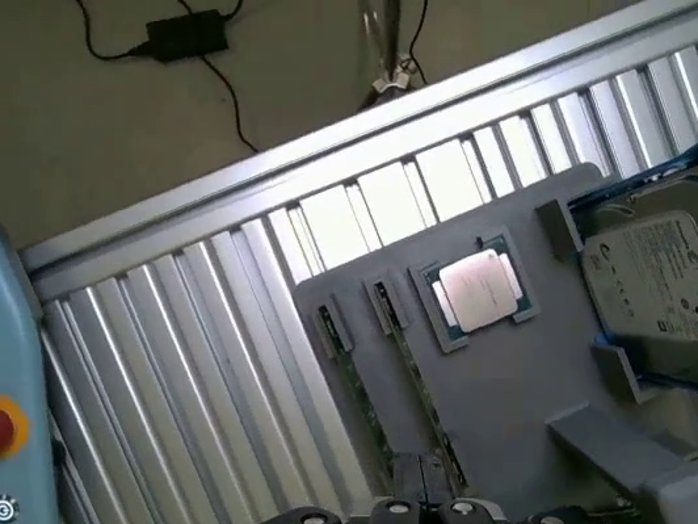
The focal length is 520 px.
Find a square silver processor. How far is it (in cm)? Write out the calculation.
Pixel: (476, 289)
Opposite edges: (439, 306), (515, 274)
Span in pixels = sqrt((515 - 439)^2 + (306 - 274)^2) = 82 px
Physical span: about 5.0 cm
Distance = focal length * physical span / span in pixels = 520 * 5.0 / 82 = 31.7 cm
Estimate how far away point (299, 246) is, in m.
0.33
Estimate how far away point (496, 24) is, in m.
1.13
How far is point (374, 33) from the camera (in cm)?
113.7
